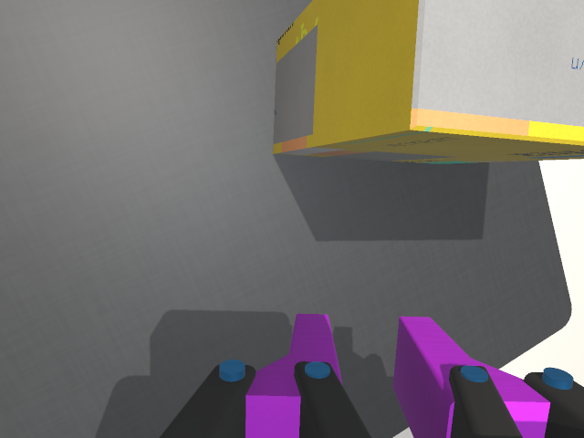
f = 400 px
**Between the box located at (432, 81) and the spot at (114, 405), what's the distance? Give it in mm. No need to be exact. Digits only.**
157

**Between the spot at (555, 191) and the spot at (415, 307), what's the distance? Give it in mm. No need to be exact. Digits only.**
101

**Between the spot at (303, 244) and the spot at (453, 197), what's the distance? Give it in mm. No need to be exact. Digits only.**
78

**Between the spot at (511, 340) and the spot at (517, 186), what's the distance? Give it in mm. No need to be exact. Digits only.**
82

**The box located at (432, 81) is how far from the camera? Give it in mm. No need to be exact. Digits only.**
73

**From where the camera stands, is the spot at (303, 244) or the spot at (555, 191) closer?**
spot at (303, 244)

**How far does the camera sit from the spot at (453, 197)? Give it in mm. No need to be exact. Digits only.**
193

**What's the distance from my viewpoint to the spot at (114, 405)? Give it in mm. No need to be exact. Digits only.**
155

